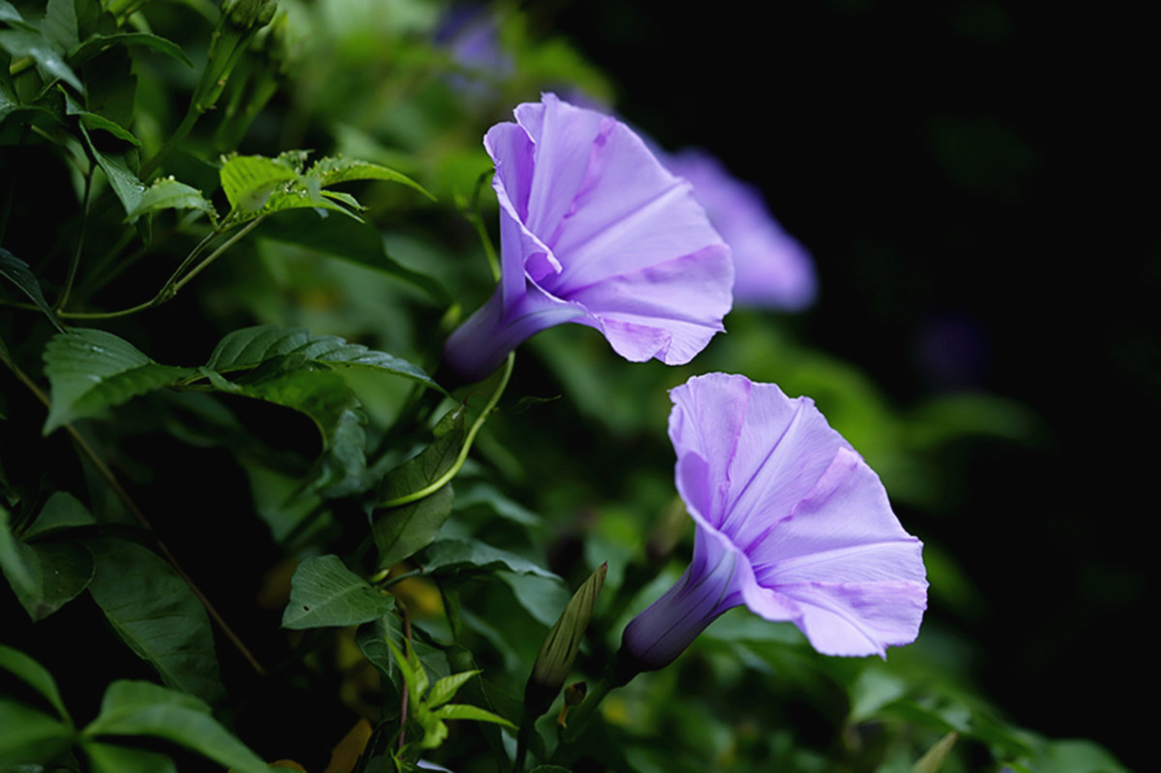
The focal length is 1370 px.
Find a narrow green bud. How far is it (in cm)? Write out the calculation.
Pixel: (562, 645)
Edges: (529, 715), (602, 564)
Size in pixels = √((602 - 529)² + (715 - 564)²) = 168 px
Actual size ≈ 3.6 cm
Distance = focal length × actual size / size in pixels = 1370 × 3.6 / 168 = 29.4 cm
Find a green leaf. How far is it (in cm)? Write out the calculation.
Pixel: (306, 350)
Edges: (220, 343), (442, 390)
Size in pixels = √((442 - 220)² + (390 - 343)²) = 227 px
Actual size ≈ 4.7 cm
Distance = focal length × actual size / size in pixels = 1370 × 4.7 / 227 = 28.4 cm
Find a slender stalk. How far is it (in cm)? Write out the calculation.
Pixel: (173, 280)
Edges: (62, 317), (263, 220)
Size in pixels = √((263 - 62)² + (317 - 220)²) = 223 px
Actual size ≈ 4.8 cm
Distance = focal length × actual size / size in pixels = 1370 × 4.8 / 223 = 29.5 cm
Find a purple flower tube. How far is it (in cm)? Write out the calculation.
Pixel: (779, 529)
Edges: (672, 390), (878, 655)
Size in pixels = √((878 - 672)² + (655 - 390)²) = 336 px
Actual size ≈ 7.5 cm
Distance = focal length × actual size / size in pixels = 1370 × 7.5 / 336 = 30.6 cm
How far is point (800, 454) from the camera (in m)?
0.31
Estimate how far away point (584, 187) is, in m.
0.34
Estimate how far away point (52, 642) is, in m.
0.29
